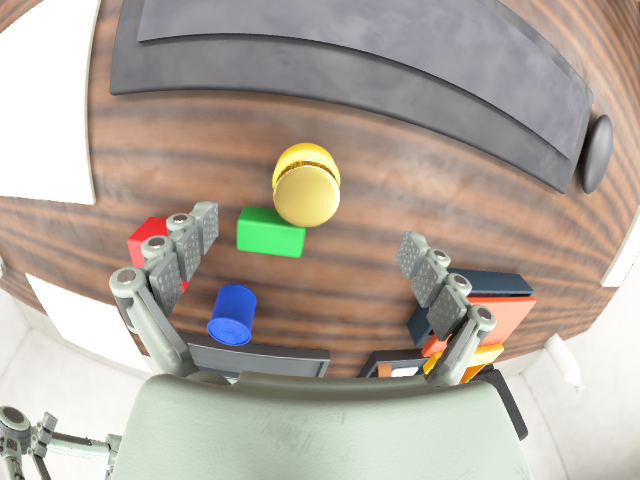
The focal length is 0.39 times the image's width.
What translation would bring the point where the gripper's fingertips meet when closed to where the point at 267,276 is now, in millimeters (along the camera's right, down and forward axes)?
(-60, 50, 147)

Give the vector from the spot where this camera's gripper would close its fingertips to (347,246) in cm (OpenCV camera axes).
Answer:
(3.6, 1.2, 13.1)

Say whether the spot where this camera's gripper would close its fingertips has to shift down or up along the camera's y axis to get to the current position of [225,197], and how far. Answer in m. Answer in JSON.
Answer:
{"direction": "up", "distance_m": 0.039}

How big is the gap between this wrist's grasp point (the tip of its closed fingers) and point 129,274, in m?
0.104

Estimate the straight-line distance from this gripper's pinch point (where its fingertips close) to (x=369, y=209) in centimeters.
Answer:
12.6

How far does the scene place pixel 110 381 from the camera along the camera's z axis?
1792 mm

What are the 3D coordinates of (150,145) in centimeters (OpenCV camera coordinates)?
(-17.5, -9.8, 20.0)

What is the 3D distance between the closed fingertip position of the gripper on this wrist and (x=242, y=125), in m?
0.132

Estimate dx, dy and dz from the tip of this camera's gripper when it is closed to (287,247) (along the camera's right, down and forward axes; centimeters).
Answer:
(-2.6, 1.2, 8.5)

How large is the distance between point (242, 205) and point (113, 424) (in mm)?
3098

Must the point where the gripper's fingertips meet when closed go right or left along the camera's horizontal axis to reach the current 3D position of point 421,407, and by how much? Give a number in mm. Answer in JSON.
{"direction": "right", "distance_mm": 25}

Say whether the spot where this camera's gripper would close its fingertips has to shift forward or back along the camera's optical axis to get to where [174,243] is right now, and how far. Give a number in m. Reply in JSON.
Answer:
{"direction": "back", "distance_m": 0.053}

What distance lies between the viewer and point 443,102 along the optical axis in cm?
18.3

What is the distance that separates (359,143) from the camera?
220mm

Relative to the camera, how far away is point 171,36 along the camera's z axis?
12.9cm

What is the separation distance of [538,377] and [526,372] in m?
0.286

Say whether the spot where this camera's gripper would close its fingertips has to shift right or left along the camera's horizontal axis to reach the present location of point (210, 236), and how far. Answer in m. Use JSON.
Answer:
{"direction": "left", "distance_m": 0.058}

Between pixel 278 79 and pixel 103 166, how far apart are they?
0.743 ft

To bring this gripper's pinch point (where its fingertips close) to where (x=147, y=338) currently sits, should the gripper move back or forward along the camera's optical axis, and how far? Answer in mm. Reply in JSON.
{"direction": "back", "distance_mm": 91}

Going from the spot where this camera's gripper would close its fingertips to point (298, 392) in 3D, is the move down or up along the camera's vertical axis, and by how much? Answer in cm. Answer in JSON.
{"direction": "down", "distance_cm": 3.5}
